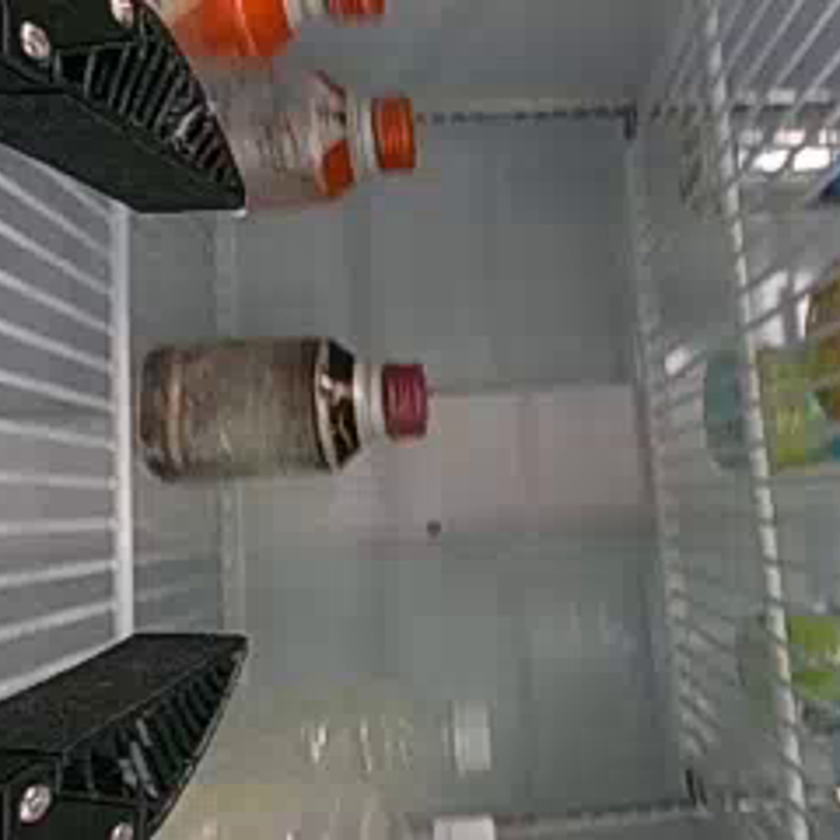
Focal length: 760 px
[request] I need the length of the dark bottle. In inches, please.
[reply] 4.9
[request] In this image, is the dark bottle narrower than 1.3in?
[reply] no
